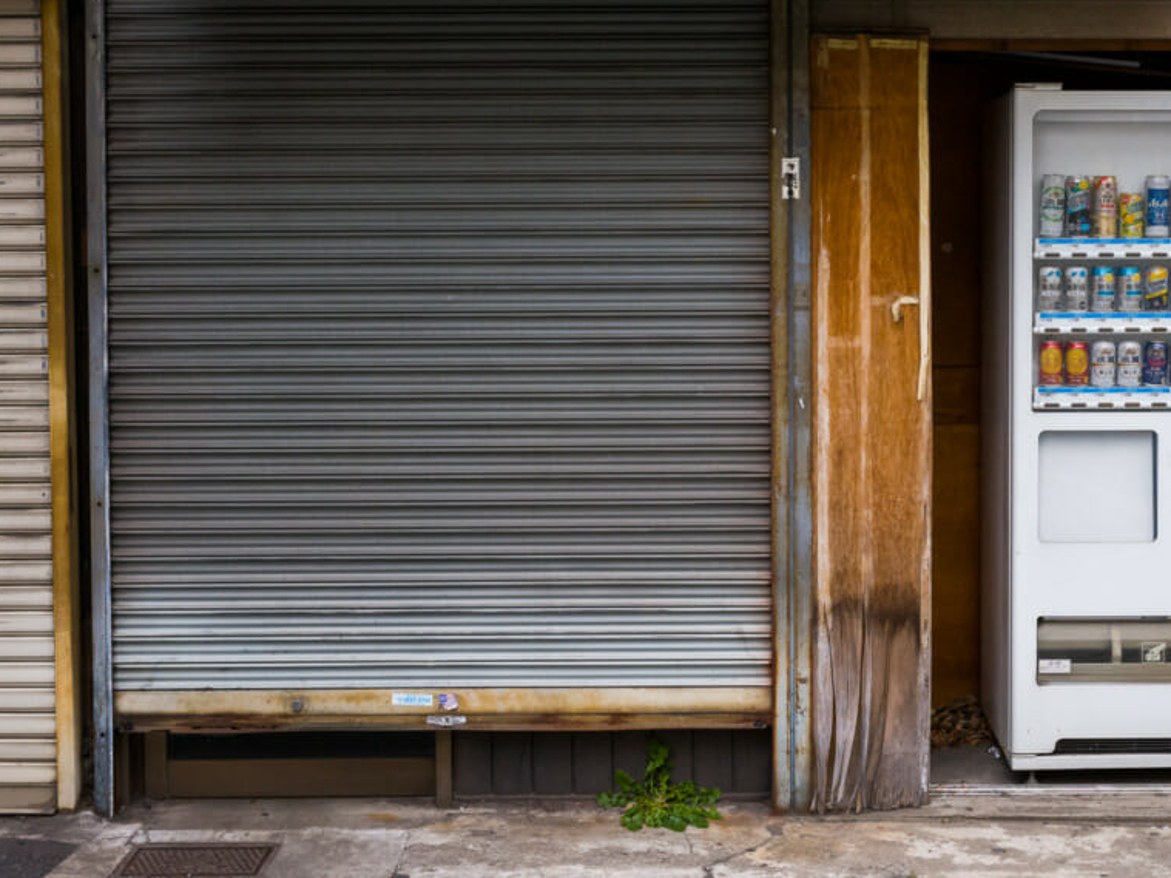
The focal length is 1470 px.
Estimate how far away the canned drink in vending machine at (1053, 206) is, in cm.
623.0
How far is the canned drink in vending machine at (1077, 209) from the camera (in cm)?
627.7
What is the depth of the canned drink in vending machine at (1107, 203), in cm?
623.8
